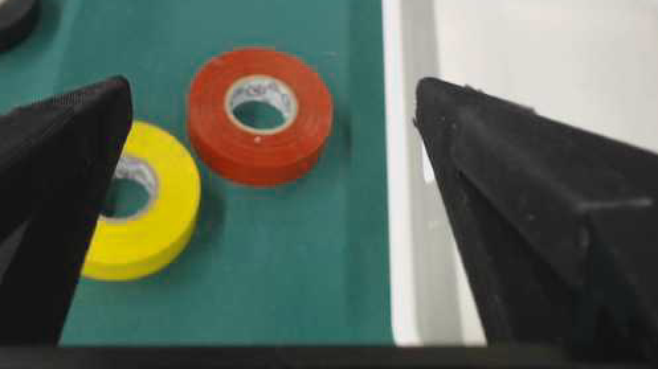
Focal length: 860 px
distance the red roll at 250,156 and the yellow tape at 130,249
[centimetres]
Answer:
roughly 7.2 centimetres
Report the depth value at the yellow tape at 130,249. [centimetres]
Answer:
roughly 36.5 centimetres
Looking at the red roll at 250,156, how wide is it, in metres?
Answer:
roughly 0.071 metres
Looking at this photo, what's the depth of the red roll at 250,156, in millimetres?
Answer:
roughly 403 millimetres
